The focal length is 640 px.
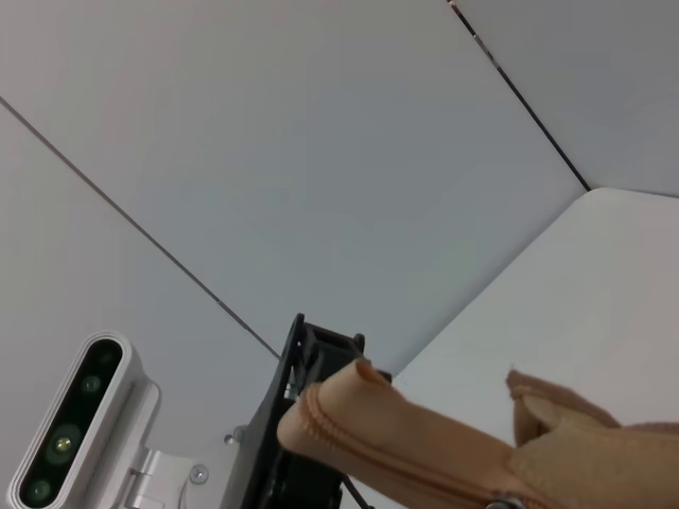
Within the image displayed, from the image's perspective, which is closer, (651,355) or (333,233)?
(651,355)

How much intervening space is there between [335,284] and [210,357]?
6.46 inches

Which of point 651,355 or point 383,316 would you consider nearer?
point 651,355

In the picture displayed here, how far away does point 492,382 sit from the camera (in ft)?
2.038

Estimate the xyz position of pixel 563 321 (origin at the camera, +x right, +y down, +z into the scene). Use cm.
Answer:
(20.4, 6.2, 60.6)

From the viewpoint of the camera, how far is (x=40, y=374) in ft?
2.247

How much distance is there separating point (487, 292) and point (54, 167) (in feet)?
1.581

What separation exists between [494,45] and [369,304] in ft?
1.061

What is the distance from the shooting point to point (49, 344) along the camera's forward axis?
0.681 meters

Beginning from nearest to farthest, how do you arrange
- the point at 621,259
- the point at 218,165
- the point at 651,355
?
the point at 651,355, the point at 621,259, the point at 218,165

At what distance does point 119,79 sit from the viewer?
2.136 feet

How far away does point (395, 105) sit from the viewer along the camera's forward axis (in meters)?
0.725

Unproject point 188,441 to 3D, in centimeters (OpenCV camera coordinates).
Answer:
(-18.1, 21.2, 74.0)

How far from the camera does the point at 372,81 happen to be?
716 millimetres

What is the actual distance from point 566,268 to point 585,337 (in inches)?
4.41

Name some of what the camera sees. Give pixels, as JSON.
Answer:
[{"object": "zipper", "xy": [423, 468]}]

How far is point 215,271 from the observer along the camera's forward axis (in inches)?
27.97

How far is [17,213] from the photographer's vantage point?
64.9 cm
